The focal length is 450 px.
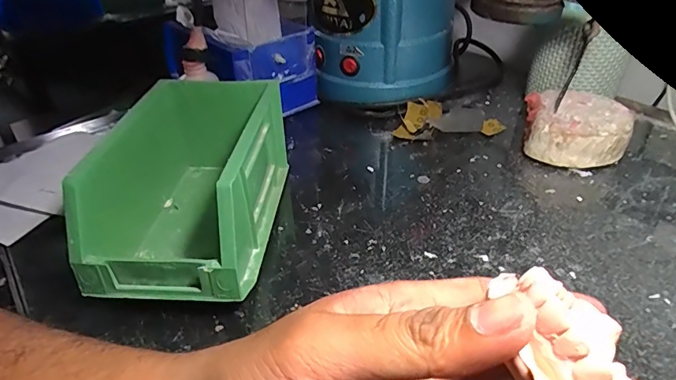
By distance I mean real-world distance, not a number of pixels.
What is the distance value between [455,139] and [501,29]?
0.822ft

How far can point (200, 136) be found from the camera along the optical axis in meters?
0.380

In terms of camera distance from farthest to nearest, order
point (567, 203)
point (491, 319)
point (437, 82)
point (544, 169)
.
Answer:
1. point (437, 82)
2. point (544, 169)
3. point (567, 203)
4. point (491, 319)

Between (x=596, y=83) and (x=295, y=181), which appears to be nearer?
(x=295, y=181)

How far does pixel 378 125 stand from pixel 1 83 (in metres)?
0.958

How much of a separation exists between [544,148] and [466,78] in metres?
0.294

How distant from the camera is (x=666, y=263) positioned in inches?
12.14

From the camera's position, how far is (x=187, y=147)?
380 mm

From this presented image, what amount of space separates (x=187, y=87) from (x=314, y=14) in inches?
7.69

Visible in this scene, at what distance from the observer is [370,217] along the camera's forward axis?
35.6 centimetres

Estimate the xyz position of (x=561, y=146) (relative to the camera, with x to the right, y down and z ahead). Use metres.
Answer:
(0.193, -0.038, 0.391)

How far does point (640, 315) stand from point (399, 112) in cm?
28.5

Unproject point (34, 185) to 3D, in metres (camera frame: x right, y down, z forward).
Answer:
(-0.255, -0.004, 0.378)

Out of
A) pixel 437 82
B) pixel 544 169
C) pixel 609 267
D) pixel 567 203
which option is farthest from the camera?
pixel 437 82

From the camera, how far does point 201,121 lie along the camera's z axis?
368 millimetres

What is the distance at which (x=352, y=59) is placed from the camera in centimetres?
46.7

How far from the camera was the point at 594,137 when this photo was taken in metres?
0.377

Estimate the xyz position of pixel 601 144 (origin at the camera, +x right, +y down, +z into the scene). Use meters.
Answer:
(0.222, -0.038, 0.380)

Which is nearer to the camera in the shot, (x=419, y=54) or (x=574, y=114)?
(x=574, y=114)

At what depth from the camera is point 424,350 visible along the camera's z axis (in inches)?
4.96

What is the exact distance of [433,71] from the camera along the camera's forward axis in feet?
1.617

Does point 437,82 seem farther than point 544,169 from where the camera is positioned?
Yes

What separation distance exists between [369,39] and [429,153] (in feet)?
0.427
